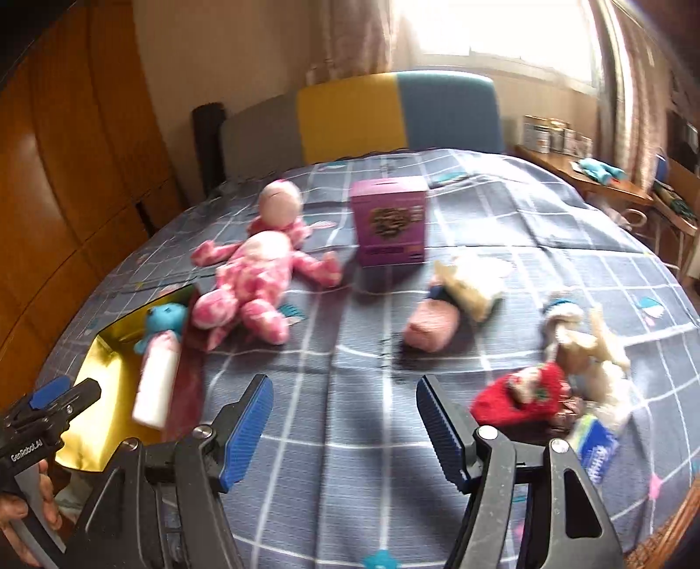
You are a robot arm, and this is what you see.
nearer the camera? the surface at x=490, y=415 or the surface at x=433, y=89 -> The surface at x=490, y=415 is nearer.
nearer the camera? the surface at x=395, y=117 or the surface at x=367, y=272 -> The surface at x=367, y=272 is nearer.
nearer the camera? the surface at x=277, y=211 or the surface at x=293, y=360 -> The surface at x=293, y=360 is nearer.
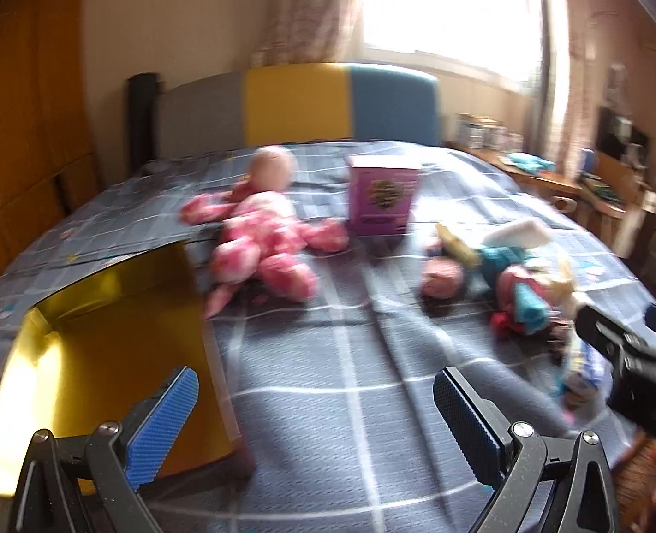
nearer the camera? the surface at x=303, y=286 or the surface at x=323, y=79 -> The surface at x=303, y=286 is nearer.
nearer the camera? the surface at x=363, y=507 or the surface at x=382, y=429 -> The surface at x=363, y=507 is nearer.
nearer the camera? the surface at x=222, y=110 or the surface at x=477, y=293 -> The surface at x=477, y=293 is nearer.
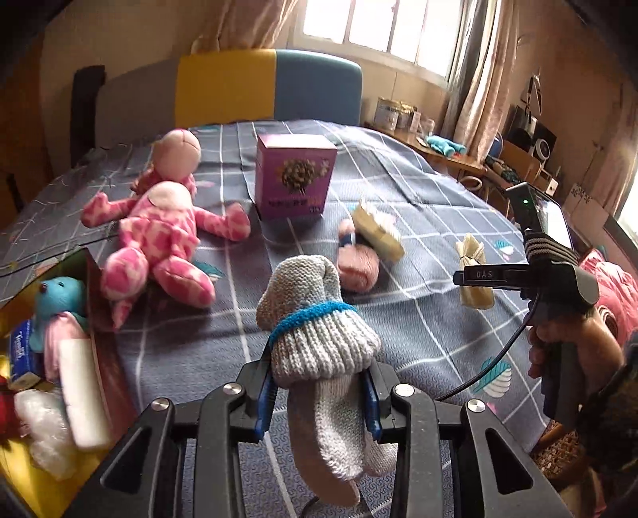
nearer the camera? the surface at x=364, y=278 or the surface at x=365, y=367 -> The surface at x=365, y=367 is nearer.
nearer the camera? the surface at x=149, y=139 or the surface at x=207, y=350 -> The surface at x=207, y=350 is nearer.
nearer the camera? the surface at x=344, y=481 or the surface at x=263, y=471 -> The surface at x=344, y=481 is nearer.
